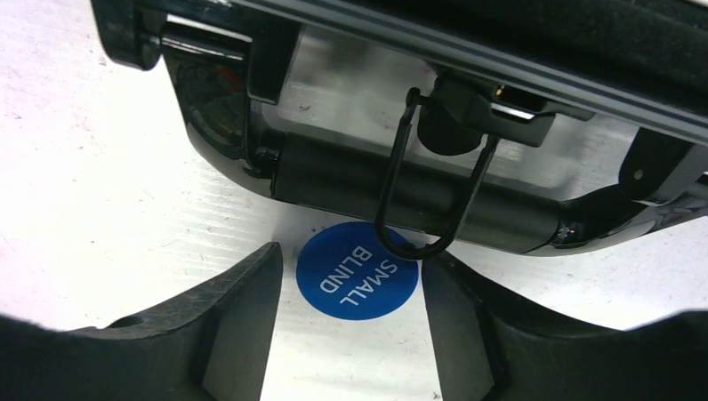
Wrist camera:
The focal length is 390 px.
Of pixel (413, 379) and pixel (316, 182), the one farther from the camera is pixel (413, 379).
The depth offset of pixel (335, 220) relative to pixel (159, 396) is 84 millimeters.
Of the two, pixel (540, 47) and pixel (392, 90), the one nearest the camera is pixel (540, 47).
The z-distance from the camera to pixel (211, 76) is 81 millimeters.
Measured point to point, pixel (159, 396) and pixel (335, 220) are 91 millimeters apart.
